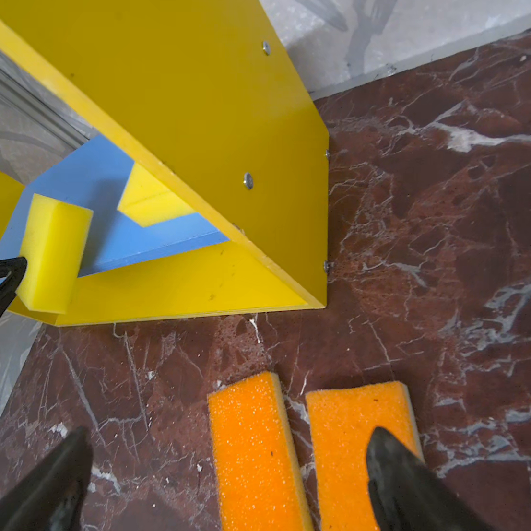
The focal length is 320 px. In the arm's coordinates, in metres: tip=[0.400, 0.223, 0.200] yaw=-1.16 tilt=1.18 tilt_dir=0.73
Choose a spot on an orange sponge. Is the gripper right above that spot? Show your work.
Orange sponge: at (260, 490)
Going straight down, the gripper lands at: (392, 469)
Gap right in the image: about -0.092 m
Gap up in the image: about -0.009 m
Image right, in the arm's axes = (cos(yaw), sin(yaw)) = (cos(-1.16), sin(-1.16)) = (0.399, -0.917)
Image up, in the arm's axes = (-sin(yaw), cos(yaw)) = (0.917, 0.399)
Move = gap right * image right + gap up * image up = -0.092 * (0.399, -0.917) + (-0.009) * (0.917, 0.399) = (-0.045, 0.081) m
Goal = tip + move = (0.400, 0.223) + (-0.045, 0.081) = (0.355, 0.304) m
Length of the move = sqrt((-0.045)^2 + 0.081^2) = 0.093 m
Lined up (within 0.02 m)? 0.093 >= 0.02, so no
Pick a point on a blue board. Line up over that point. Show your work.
Blue board: at (85, 180)
Going straight down, the gripper lands at: (392, 469)
Gap right in the image: about -0.234 m
Gap up in the image: about 0.284 m
Image right, in the arm's axes = (cos(yaw), sin(yaw)) = (cos(-1.16), sin(-1.16)) = (0.399, -0.917)
Image up, in the arm's axes = (-sin(yaw), cos(yaw)) = (0.917, 0.399)
Move = gap right * image right + gap up * image up = -0.234 * (0.399, -0.917) + 0.284 * (0.917, 0.399) = (0.167, 0.328) m
Goal = tip + move = (0.400, 0.223) + (0.167, 0.328) = (0.567, 0.551) m
Length of the move = sqrt(0.167^2 + 0.328^2) = 0.368 m
Lined up before moving (within 0.02 m)? 0.368 >= 0.02, so no
